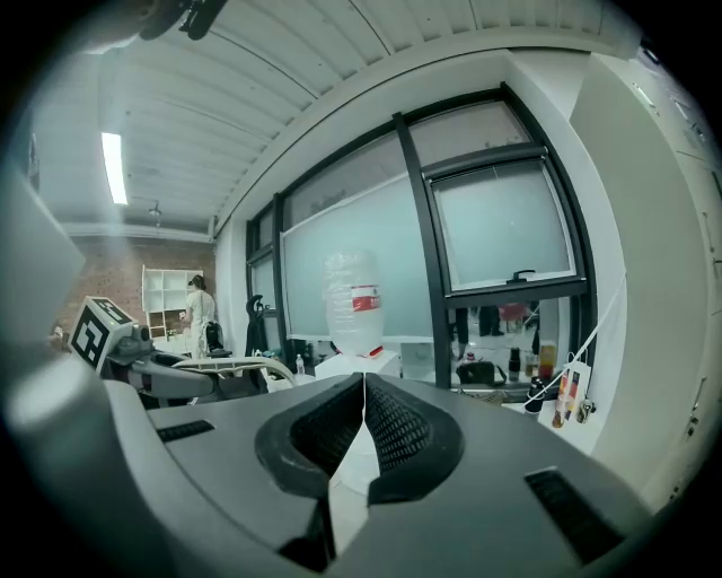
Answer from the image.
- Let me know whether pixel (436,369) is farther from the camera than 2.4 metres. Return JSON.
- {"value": false}
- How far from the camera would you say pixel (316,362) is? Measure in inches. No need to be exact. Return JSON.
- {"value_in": 67}
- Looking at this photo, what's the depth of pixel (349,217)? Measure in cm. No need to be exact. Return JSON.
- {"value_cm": 139}
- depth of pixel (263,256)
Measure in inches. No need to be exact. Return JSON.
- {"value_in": 83}
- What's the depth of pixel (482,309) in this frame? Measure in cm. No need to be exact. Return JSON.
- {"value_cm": 99}
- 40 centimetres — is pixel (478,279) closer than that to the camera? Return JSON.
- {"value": false}
